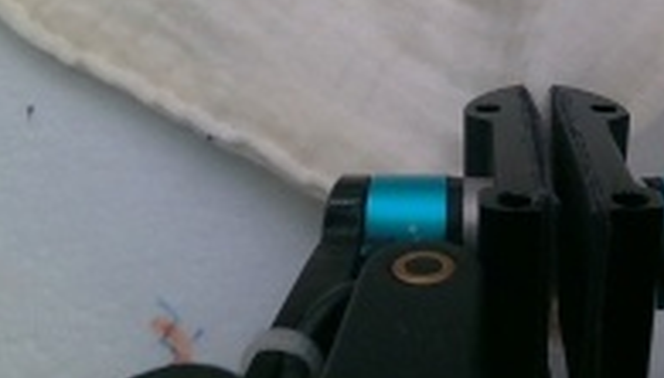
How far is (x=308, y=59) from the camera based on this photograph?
139 mm

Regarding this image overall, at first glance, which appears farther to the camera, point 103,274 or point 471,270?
point 103,274

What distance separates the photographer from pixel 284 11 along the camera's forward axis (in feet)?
0.47

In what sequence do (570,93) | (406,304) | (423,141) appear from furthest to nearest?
(423,141), (570,93), (406,304)

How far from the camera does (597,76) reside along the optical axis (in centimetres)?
12.8

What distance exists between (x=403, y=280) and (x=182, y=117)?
78 millimetres

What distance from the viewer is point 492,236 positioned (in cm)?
7.6

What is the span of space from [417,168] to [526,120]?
0.02 m

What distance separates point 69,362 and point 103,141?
0.04m

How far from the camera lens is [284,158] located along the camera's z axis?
5.16 inches

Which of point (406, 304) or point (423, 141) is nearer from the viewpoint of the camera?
point (406, 304)

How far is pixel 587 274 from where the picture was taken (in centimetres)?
7.7

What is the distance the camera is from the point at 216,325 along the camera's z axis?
0.12 m

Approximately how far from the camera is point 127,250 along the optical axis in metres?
0.13

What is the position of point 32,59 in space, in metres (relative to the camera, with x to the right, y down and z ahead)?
(-0.055, -0.025, 0.148)

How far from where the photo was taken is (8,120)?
143 mm

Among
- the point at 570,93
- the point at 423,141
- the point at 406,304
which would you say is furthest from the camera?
the point at 423,141

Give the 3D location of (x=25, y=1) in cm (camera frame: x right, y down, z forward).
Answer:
(-5.9, -3.7, 15.4)

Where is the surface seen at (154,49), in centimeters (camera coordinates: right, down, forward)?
(-3.2, -2.6, 14.5)

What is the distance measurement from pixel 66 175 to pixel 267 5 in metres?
0.05

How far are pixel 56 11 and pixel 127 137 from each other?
0.03m

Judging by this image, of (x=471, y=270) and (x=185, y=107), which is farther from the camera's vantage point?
(x=185, y=107)
